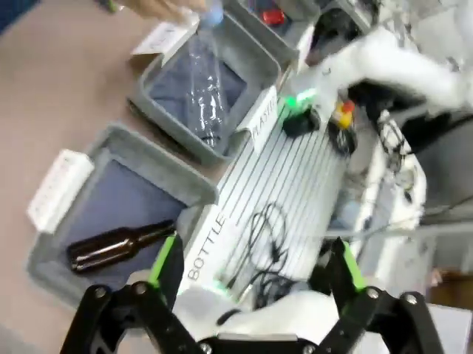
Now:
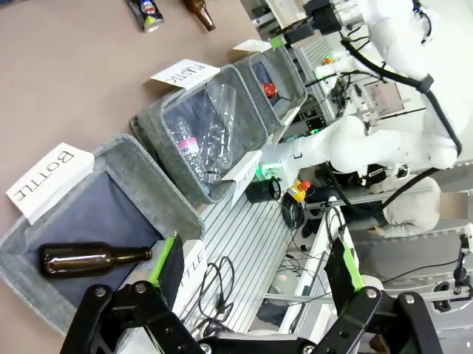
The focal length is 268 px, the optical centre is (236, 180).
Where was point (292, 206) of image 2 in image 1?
[340, 131]
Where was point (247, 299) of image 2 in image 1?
[304, 241]
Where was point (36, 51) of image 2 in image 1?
[15, 78]
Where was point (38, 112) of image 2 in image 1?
[35, 130]
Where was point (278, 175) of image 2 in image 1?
[315, 101]
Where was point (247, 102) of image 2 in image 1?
[248, 39]
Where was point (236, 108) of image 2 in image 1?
[236, 49]
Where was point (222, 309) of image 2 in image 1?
[278, 257]
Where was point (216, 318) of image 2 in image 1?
[272, 268]
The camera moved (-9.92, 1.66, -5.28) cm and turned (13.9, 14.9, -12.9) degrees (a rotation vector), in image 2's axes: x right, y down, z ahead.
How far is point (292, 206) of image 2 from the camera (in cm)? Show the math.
In image 1: (340, 131)
Lens distortion: too large to triangulate
Depth by eye ≈ 115.2 cm
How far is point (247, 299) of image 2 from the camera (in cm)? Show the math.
In image 1: (304, 241)
Lens distortion: too large to triangulate
Depth by eye ≈ 86.9 cm
